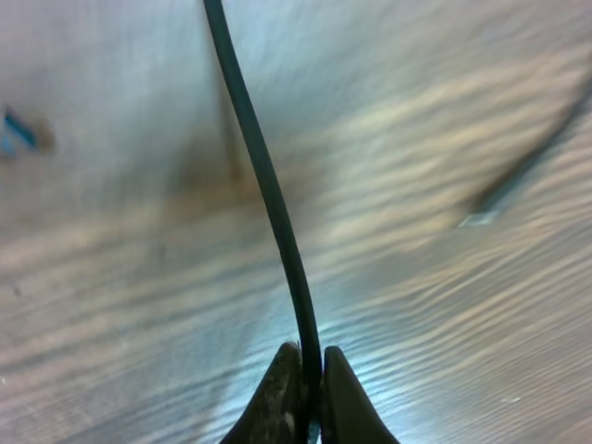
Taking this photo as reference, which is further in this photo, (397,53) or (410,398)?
(410,398)

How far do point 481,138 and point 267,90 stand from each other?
0.083 meters

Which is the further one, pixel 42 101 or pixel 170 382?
pixel 170 382

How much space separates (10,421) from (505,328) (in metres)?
0.193

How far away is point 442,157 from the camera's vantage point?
5.82 inches

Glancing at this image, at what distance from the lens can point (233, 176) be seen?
140 mm

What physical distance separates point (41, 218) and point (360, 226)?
10.8 centimetres

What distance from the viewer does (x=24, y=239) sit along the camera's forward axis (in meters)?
0.135

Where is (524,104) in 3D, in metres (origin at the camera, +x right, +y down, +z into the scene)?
(0.088, -0.045, 0.148)

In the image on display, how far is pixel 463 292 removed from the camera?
160 millimetres

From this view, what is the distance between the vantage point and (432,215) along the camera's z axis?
15.2 centimetres

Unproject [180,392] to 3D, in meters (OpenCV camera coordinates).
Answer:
(-0.043, 0.064, 0.153)

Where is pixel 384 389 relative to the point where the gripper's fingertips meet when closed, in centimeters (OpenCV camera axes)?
(3.1, 3.5, 7.0)

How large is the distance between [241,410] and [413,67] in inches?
5.69

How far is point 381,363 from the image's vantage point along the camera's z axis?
0.162m

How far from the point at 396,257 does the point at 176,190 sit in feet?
0.276

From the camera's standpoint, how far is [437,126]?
0.476 feet

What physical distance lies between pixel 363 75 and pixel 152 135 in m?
0.074

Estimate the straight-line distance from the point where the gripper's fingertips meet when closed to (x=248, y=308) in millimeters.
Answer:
60

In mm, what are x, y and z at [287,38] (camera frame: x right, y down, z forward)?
(-2, -61, 133)

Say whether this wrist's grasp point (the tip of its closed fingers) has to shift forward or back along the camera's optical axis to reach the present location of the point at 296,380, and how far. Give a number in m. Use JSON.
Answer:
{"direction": "back", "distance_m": 0.020}

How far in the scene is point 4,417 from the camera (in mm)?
146

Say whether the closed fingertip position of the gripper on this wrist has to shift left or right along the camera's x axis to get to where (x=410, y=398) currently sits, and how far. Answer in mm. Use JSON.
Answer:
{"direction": "right", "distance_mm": 43}

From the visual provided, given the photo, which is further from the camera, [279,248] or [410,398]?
[410,398]

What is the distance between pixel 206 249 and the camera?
0.144 metres
